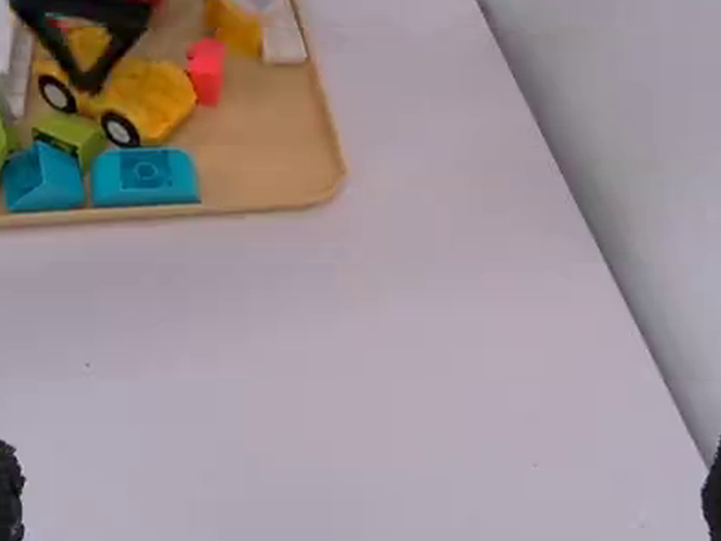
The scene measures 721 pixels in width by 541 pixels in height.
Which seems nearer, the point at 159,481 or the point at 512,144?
the point at 159,481

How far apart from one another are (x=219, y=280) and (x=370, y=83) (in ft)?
0.70

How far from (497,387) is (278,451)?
0.458 ft

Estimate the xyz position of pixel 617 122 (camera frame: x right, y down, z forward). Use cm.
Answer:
(19.1, -11.0, 52.8)

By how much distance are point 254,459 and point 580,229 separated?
0.29m

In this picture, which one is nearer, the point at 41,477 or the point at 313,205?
the point at 41,477

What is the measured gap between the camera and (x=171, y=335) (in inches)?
16.12

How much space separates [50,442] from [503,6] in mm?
520

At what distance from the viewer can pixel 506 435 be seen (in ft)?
1.41

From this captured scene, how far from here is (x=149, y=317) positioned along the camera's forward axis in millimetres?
411

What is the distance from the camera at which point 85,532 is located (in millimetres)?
349

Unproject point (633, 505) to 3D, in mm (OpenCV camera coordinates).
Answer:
(158, 135, 427)

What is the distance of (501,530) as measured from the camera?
400 mm

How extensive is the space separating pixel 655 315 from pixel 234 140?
0.32 meters

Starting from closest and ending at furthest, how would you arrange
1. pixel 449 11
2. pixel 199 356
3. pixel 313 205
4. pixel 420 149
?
pixel 199 356 → pixel 313 205 → pixel 420 149 → pixel 449 11

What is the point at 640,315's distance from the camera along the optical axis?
1.713ft

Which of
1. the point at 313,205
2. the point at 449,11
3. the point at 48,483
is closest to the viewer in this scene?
the point at 48,483

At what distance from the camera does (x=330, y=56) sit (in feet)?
1.84

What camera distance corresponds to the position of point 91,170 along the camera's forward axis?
0.44 m

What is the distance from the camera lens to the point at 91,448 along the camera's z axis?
36.9 centimetres

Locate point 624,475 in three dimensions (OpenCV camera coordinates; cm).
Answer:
(15.6, 12.1, 43.5)

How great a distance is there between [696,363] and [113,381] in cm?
36.5

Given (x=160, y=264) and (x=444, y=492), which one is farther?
(x=160, y=264)
